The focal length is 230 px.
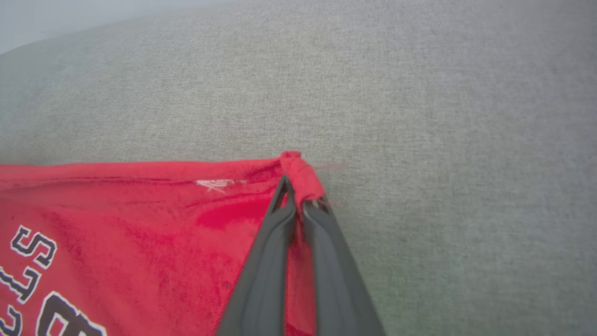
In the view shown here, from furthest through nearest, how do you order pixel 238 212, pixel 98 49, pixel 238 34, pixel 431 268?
pixel 98 49, pixel 238 34, pixel 238 212, pixel 431 268

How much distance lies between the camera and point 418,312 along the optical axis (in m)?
0.118

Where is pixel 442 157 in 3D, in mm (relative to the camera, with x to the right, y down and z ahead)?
(94, -6, 146)

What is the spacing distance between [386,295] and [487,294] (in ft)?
0.171

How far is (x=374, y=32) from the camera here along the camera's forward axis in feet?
0.662

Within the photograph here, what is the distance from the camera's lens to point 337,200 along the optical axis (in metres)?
0.146

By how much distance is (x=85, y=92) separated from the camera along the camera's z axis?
24.9 centimetres

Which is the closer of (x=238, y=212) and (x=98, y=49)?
(x=238, y=212)

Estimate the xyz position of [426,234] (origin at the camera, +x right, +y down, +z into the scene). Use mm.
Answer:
(75, 39, 130)

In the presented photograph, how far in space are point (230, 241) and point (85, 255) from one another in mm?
120

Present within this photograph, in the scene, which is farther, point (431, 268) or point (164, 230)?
point (164, 230)

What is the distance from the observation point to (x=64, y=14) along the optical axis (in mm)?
465

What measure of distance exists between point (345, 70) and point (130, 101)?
21.0 cm

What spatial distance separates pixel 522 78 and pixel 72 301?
36.3 centimetres

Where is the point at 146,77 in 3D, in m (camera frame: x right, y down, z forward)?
(-0.159, -0.094, 0.236)

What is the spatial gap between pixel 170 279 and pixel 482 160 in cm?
21.5

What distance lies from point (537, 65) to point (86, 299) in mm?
370

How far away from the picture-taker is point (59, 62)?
303 millimetres

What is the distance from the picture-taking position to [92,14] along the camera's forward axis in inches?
18.26

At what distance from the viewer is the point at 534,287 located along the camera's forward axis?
0.112 metres

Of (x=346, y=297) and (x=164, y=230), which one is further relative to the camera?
(x=164, y=230)

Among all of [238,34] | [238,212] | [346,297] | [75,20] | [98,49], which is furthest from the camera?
[75,20]

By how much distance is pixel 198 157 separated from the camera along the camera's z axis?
0.179 m
